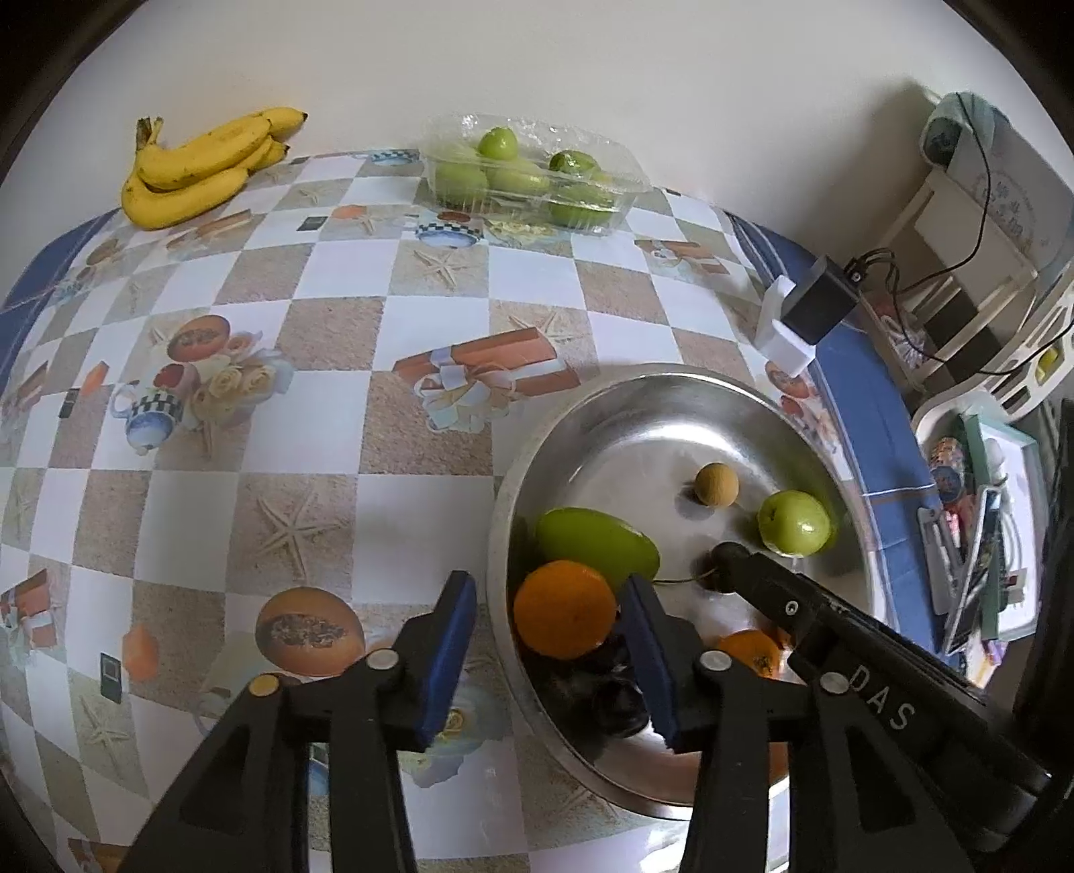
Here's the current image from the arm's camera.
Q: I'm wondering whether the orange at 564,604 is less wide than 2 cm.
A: No
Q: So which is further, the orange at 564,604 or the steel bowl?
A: Farther: the steel bowl
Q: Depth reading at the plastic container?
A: The camera is 27.5 cm from the plastic container.
